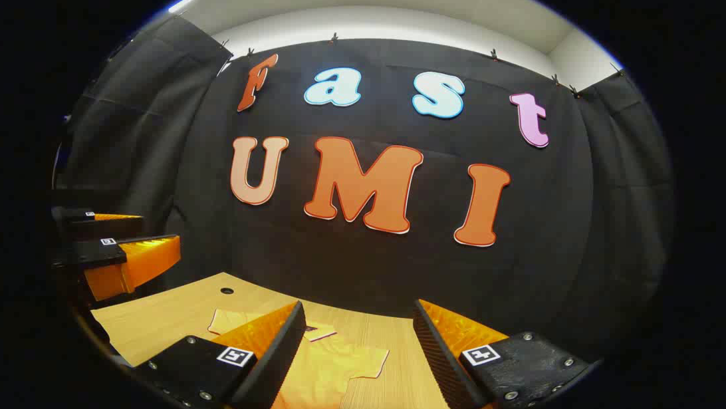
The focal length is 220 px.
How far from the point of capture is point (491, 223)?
0.636 m

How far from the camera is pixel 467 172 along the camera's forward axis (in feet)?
2.123

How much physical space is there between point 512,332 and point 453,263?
0.576 m

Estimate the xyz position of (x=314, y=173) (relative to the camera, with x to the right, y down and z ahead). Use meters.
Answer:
(-0.164, -0.118, 0.701)

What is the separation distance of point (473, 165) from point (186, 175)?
1114 millimetres

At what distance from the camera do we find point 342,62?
0.706m

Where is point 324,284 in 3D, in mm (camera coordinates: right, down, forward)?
(-138, 326, 706)

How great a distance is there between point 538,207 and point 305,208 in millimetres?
875

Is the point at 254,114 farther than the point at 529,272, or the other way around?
the point at 254,114

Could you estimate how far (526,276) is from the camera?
0.616 m

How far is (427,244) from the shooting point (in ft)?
2.172

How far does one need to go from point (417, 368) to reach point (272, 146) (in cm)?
92.5

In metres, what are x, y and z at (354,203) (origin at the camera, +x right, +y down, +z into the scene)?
(-0.026, -0.005, 0.683)

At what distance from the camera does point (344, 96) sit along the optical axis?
2.314 ft

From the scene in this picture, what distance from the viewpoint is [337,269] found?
69.8 cm

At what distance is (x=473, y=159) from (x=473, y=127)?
145mm

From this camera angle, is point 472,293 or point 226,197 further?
point 226,197

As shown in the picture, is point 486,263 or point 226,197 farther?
point 226,197

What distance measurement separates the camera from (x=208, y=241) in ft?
2.341

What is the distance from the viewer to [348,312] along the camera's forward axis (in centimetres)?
67.1

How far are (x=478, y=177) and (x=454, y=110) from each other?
0.973ft
